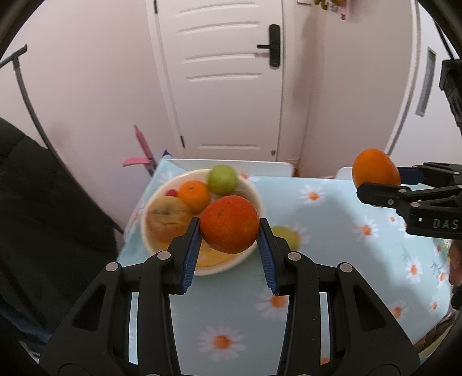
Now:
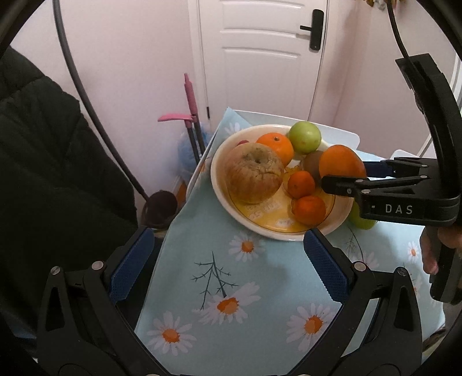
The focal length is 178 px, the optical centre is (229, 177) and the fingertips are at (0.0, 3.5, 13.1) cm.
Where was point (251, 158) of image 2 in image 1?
[159, 212]
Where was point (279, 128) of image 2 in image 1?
[204, 173]
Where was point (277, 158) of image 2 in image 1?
[181, 209]
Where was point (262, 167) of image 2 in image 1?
[165, 219]
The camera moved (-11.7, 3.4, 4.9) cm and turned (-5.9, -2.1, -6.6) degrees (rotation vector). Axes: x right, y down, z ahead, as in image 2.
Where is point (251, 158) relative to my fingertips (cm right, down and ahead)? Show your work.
Same point in image 1: (159, 212)
Lens distortion: too large to triangulate
Depth ~ 19.2 cm
Right of the camera = (x - centre x) * depth / focal length = (251 - 229) * 19.2 / 178 = 2.4 cm
Down from the camera = (y - centre y) * depth / focal length = (158 - 177) * 19.2 / 178 = -2.0 cm
From the fingertips = (right, down, depth) - fingertips = (2.4, -2.0, 19.2) - (0.0, 3.5, 13.1) = (2.4, -5.5, 6.1) cm
Would the fingertips close on that exact spot? no
